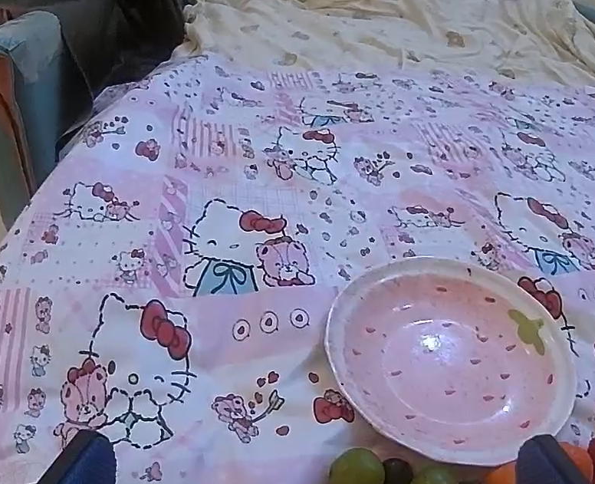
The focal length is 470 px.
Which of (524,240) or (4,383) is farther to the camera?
(524,240)

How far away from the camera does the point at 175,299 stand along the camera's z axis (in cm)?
36.3

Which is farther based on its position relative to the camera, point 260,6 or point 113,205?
point 260,6

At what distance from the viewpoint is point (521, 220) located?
0.485 meters

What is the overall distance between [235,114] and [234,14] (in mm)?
702

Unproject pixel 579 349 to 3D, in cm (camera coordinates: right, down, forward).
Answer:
(24.5, 8.7, 35.0)

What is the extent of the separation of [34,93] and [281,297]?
1.197 ft

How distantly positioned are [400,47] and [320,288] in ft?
2.908

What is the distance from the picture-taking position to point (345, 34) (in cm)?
112.4

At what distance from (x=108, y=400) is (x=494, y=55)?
1213mm

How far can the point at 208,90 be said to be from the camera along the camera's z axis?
2.218 feet

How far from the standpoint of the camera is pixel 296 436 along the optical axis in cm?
27.7

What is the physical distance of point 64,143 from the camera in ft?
1.804

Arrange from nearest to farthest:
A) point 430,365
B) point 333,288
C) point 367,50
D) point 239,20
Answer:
point 430,365 → point 333,288 → point 367,50 → point 239,20

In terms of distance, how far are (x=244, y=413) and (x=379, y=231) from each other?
228 millimetres

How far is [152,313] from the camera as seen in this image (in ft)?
1.119

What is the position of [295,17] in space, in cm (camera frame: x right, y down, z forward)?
(-1.0, -63.8, 123.1)

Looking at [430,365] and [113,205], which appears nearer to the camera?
[430,365]

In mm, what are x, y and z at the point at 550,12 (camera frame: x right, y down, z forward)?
(786, -761, 1228)

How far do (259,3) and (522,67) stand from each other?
76.6 cm

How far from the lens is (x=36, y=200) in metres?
0.395

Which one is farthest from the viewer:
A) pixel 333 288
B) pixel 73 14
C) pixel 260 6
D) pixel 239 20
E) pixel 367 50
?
pixel 260 6

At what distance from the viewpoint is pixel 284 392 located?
309mm
